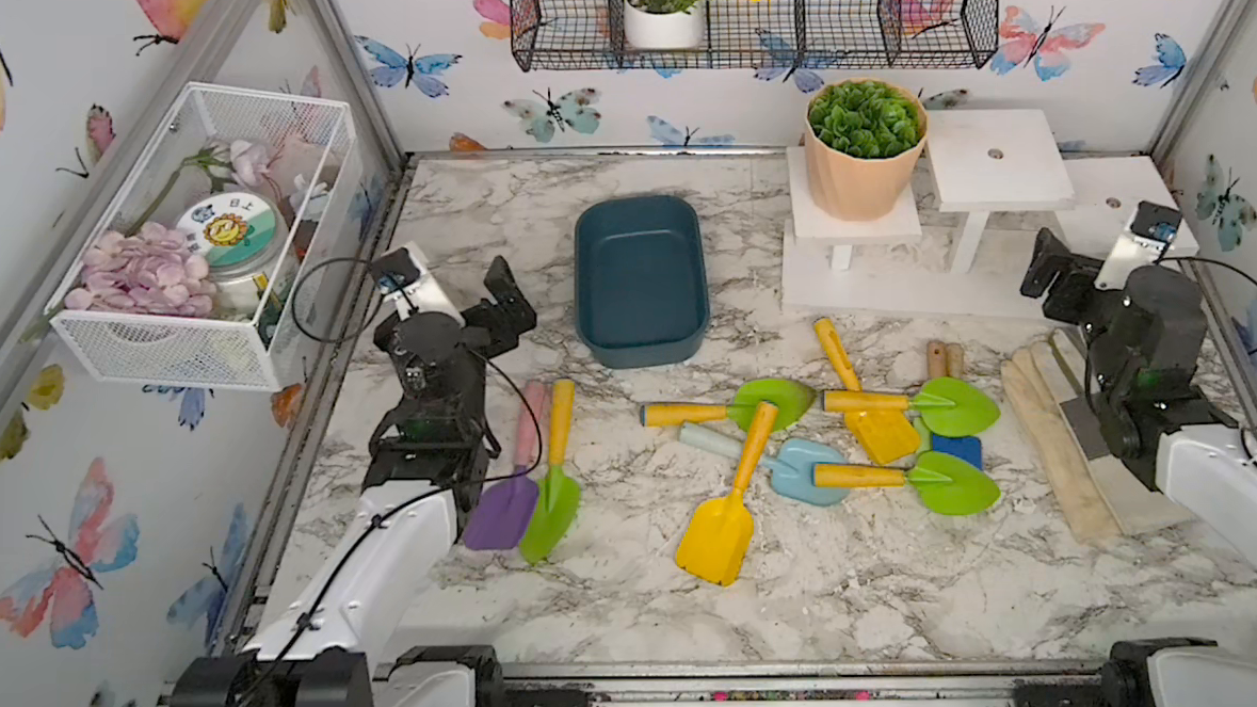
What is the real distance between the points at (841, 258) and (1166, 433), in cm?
50.2
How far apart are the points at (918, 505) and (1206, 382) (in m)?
0.411
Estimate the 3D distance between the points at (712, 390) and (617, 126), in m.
0.467
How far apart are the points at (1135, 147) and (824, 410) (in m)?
0.694
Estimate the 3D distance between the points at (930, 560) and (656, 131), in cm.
72.3
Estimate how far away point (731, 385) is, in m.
0.989
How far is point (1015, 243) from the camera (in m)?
1.111
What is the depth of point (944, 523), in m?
0.886
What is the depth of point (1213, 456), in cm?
57.9
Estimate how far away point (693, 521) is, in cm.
88.1
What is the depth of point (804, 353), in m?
1.013
